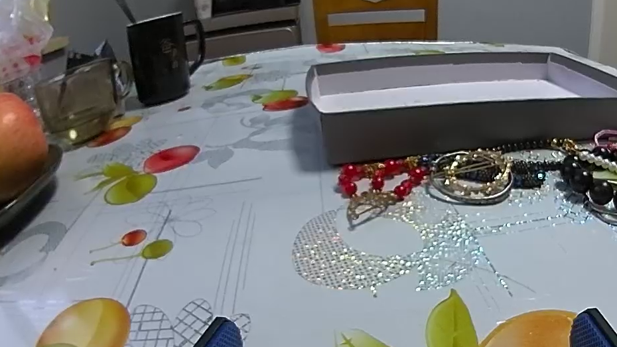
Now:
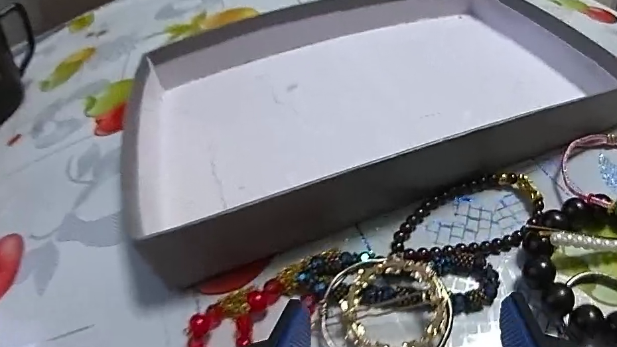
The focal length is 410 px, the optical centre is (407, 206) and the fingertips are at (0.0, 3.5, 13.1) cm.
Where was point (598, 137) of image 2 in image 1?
out of view
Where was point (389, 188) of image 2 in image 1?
[478, 133]
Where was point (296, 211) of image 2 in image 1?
[417, 130]
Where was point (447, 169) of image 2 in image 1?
[516, 126]
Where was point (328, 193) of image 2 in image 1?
[441, 119]
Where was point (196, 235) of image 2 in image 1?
[361, 121]
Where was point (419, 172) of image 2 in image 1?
[498, 127]
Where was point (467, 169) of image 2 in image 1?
[530, 131]
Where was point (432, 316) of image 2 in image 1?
[502, 176]
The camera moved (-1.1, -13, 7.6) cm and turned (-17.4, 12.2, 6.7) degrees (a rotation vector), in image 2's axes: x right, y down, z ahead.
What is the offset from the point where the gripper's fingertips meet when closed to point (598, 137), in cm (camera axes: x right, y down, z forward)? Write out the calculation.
In image 1: out of view, so can't triangulate
Depth by eye: about 22.7 cm
Right of the camera: about 11.6 cm
Down from the camera: about -4.2 cm
From the fingertips = (right, down, depth) - fingertips = (11.6, -4.2, 22.7) - (0.0, 3.5, 13.1) = (11.6, -7.7, 9.6) cm
Between the fingers? no
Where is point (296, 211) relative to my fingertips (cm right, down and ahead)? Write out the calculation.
In image 1: (417, 130)
Lens distortion: small
Corrected for the turn = (417, 130) rotated by (17.4, -12.2, -6.7) degrees = (306, -10)
Shift in y = -10 - 211 = -221 px
Pixels from centre = -10 - 206 = -216 px
Depth = (focal length * move down - pixels from centre * move ahead) / shift = (410 * (-13) - (-216) * 7.6) / (-221) = (-5330 - (-1641.6)) / (-221) = -3688.4 / (-221) = 16.7 cm
Right of the camera = (x - centre x) * depth / focal length = (296 - 407) * 16.7 / 410 = -4.5 cm
Down from the camera = (y - centre y) * depth / focal length = (211 - 206) * 16.7 / 410 = 0.2 cm
From the fingertips = (right, down, depth) - fingertips = (-4.5, 0.2, 16.7) - (0.0, 3.5, 13.1) = (-4.5, -3.3, 3.6) cm
Between the fingers? no
